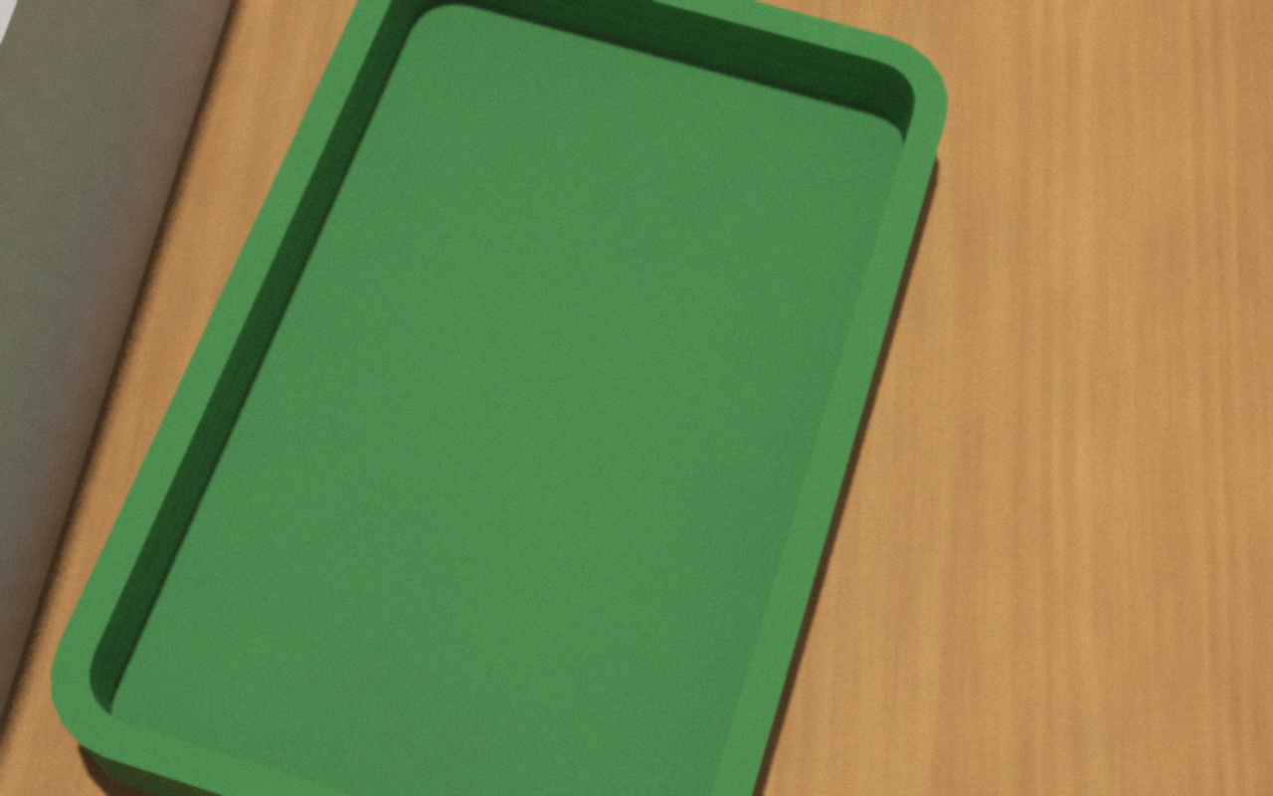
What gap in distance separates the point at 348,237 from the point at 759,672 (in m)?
0.103

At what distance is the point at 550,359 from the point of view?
30.7 cm

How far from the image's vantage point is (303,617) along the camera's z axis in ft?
0.942

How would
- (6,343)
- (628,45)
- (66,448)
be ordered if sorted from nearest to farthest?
(6,343)
(66,448)
(628,45)

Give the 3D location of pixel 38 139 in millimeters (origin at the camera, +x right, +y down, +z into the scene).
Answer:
(-82, -35, 262)

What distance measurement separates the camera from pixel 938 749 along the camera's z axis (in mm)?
284

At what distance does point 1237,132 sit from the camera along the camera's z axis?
0.332 metres

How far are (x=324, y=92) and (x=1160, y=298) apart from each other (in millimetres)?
142

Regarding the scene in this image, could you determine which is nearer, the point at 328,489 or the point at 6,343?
the point at 6,343

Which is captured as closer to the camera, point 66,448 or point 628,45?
point 66,448

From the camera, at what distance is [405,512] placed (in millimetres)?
295

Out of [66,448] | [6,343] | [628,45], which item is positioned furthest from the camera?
[628,45]

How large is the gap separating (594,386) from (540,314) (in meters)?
0.016

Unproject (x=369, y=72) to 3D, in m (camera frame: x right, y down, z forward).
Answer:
(-0.045, -0.055, 0.319)

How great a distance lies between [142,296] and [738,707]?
0.122 meters

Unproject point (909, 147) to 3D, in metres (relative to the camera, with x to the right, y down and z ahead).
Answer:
(0.044, -0.041, 0.309)

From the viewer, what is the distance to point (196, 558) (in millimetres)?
291

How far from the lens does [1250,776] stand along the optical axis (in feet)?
0.928

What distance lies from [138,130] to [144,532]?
2.63 inches

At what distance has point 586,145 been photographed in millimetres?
324

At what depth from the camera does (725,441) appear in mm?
301

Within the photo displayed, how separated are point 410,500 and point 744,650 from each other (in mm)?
56
